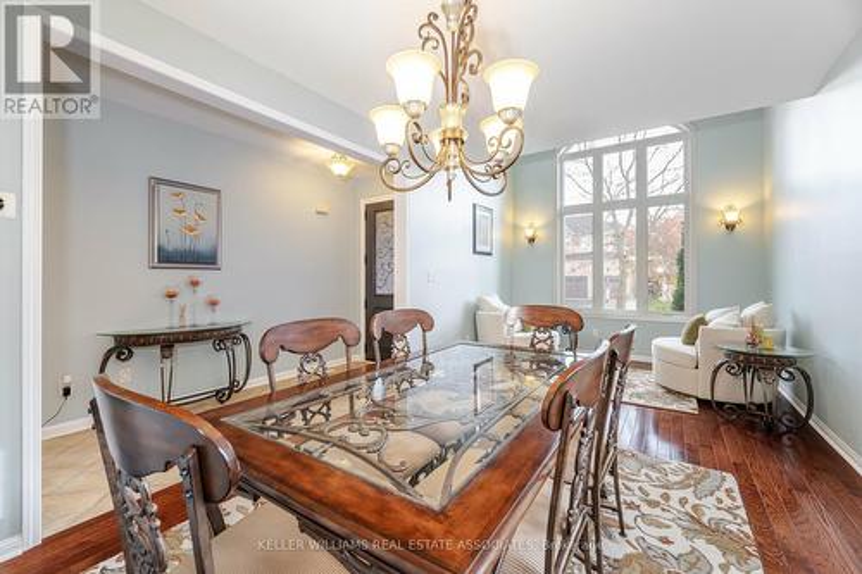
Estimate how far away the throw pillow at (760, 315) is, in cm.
330.5
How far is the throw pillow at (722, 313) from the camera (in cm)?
371.9
